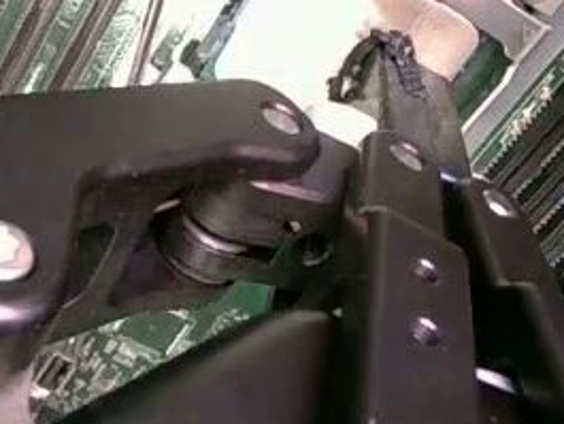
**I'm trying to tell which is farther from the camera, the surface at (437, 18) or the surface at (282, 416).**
Probably the surface at (437, 18).

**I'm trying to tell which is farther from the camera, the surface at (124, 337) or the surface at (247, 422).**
Probably the surface at (124, 337).

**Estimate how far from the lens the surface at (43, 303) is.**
Maybe 2.8in.

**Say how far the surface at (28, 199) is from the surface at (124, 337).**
About 6.1in, straight-line.

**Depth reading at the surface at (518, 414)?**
The camera is 3.6in from the surface at (518, 414).

